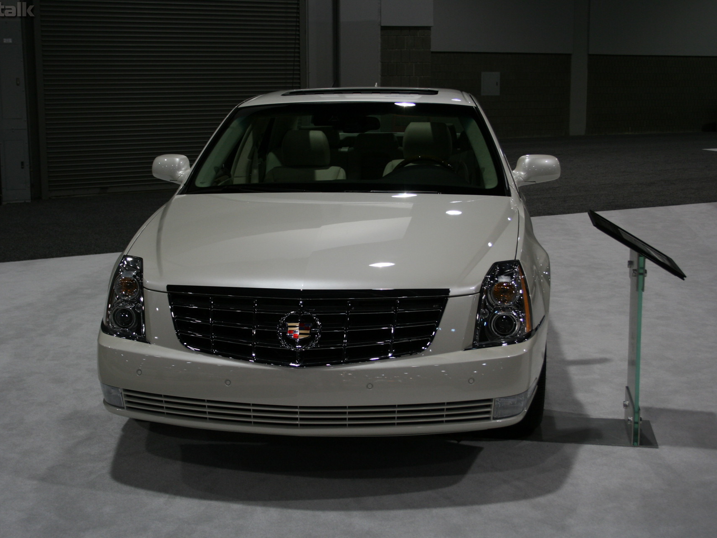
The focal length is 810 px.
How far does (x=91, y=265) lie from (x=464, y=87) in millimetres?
16532

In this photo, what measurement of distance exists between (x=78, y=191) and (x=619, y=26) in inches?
701

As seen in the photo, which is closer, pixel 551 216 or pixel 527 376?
pixel 527 376

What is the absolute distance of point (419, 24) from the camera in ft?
42.1

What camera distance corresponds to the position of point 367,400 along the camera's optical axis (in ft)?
8.40

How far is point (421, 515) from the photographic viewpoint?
8.69 ft

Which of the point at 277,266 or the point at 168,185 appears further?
the point at 168,185

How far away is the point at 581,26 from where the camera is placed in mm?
23009

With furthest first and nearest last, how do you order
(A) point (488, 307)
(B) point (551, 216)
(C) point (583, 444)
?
(B) point (551, 216) → (C) point (583, 444) → (A) point (488, 307)

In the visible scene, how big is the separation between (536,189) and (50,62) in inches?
266

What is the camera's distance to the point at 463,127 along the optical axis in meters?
3.93

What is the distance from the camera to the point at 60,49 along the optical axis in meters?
10.7

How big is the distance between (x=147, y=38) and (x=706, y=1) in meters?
19.3

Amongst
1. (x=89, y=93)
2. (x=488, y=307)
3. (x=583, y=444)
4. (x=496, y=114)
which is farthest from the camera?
(x=496, y=114)

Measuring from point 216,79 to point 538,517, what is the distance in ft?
33.6

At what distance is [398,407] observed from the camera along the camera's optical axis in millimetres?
2584

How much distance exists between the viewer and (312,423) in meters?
2.61

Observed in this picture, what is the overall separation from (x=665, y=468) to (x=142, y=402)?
75.0 inches

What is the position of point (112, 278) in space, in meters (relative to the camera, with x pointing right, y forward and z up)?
(-0.89, 2.91, -0.03)

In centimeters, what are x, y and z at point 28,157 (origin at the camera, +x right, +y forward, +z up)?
(-435, 1055, 147)

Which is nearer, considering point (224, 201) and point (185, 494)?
point (185, 494)

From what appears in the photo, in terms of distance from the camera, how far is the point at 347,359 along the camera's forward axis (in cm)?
258

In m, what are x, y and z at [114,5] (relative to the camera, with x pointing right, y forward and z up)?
(-3.34, 10.99, 3.61)
